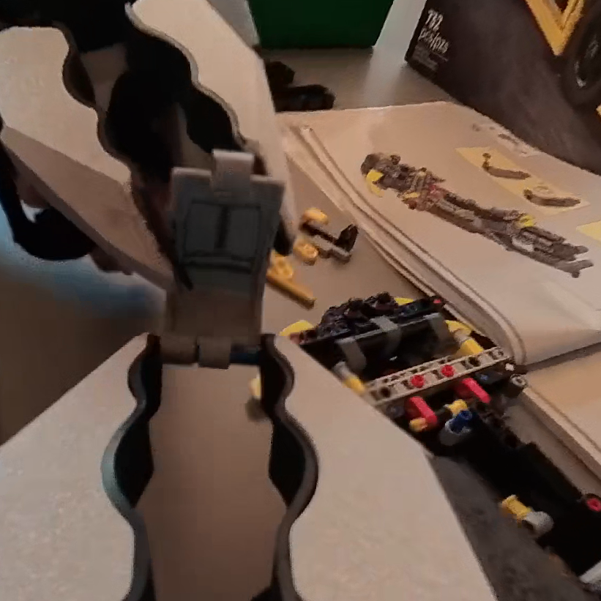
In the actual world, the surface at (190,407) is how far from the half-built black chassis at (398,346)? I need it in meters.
The real-world distance between the surface at (190,407) and the half-built black chassis at (398,346) is approximately 0.097 meters.

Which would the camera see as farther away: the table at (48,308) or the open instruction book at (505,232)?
Measured from the camera, the farther of the table at (48,308) and the open instruction book at (505,232) is the open instruction book.

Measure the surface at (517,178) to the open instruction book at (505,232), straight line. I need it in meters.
Measured point to point, the surface at (517,178) and the open instruction book at (505,232) are 0.089 meters apart.

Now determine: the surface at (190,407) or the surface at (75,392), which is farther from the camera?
Checking the surface at (190,407) against the surface at (75,392), the farther from the camera turns out to be the surface at (190,407).

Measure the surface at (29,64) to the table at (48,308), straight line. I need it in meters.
Between the surface at (29,64) and the table at (48,308), the distance is 0.128 meters.

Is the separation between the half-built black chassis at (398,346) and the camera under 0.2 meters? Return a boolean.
False

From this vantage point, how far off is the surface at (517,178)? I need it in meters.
From the viewpoint of this photo, the surface at (517,178) is 0.465 meters away.

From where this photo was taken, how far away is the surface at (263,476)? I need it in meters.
The surface at (263,476) appears at a camera distance of 0.221 meters.

